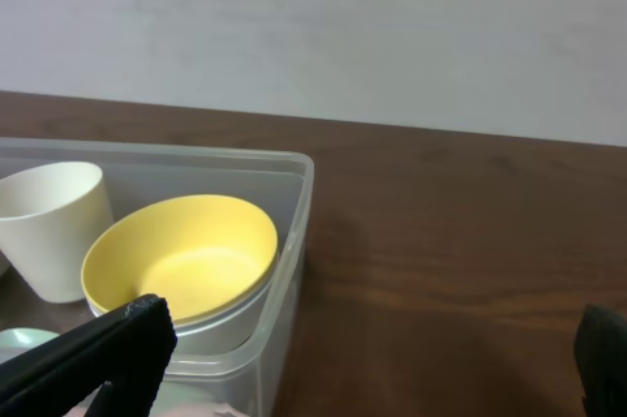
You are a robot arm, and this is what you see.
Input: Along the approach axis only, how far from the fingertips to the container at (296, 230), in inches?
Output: Approx. 5.7 in.
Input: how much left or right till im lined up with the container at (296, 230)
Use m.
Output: It's 0.043 m to the left.
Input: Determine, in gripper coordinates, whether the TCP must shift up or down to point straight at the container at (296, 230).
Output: Move the gripper down.
